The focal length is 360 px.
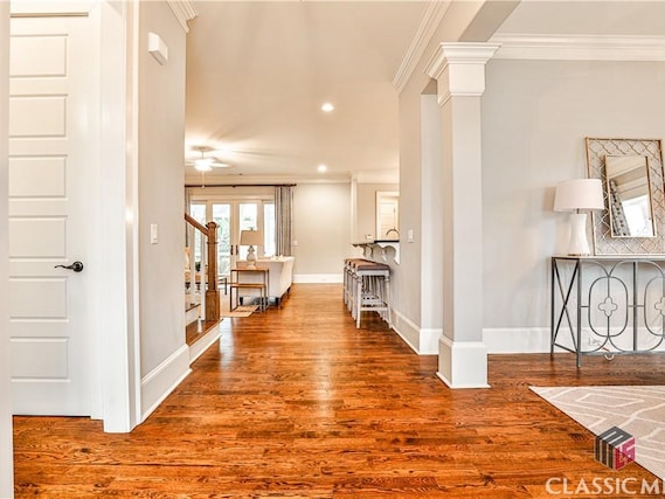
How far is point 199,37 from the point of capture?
3.02 m

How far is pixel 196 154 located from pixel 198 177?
2094mm

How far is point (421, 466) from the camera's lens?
1613 mm

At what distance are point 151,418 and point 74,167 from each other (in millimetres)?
1484

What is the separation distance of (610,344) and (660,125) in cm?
199

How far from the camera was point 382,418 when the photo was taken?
2.04 m

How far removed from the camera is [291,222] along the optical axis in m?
9.06

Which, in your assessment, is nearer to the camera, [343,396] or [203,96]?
[343,396]

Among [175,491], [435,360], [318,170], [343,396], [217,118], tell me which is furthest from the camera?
[318,170]

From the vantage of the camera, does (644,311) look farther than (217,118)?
No

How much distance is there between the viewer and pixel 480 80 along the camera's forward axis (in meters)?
2.53

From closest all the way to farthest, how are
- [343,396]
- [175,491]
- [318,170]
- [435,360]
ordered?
[175,491] → [343,396] → [435,360] → [318,170]

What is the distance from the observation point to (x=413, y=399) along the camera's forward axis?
231cm

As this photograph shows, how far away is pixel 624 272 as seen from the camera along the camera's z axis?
333 centimetres

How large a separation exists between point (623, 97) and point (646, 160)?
1.97 feet

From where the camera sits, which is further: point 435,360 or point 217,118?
point 217,118

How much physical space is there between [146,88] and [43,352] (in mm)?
1642

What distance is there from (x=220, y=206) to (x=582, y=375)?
8.13 m

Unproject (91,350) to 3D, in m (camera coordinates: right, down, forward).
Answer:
(-1.37, 0.57, 1.99)

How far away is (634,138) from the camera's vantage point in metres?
3.32

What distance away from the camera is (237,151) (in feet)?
22.0

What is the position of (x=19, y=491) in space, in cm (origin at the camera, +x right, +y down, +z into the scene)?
(-125, 97, 139)

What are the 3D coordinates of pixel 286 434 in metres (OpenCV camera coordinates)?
(-0.24, 0.96, 1.86)
